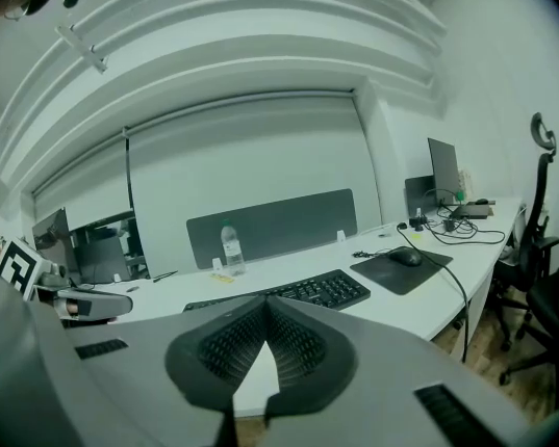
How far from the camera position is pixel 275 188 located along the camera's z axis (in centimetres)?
95.7

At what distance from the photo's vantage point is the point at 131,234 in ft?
2.733

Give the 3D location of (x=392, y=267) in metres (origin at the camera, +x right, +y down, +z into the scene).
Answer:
(0.327, 0.128, 0.397)

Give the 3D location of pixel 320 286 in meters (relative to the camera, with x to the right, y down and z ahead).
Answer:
(0.101, 0.156, 0.373)

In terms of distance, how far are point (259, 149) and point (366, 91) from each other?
35.93 inches

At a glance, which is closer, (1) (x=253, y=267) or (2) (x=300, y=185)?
(1) (x=253, y=267)

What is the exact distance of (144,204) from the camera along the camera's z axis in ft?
2.740

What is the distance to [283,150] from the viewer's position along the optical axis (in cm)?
94.8

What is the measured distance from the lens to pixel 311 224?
0.723 m

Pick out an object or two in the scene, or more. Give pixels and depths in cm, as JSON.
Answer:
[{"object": "keyboard", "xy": [298, 291], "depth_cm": 37.0}]

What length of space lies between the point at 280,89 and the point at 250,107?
0.256 meters

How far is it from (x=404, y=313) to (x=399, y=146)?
1075 millimetres

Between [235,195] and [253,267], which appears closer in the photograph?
[253,267]

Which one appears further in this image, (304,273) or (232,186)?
(232,186)

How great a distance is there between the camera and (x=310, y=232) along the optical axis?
2.384ft

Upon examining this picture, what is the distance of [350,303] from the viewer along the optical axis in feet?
0.984

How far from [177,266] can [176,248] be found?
4.67 inches

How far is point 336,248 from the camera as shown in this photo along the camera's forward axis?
0.665 m
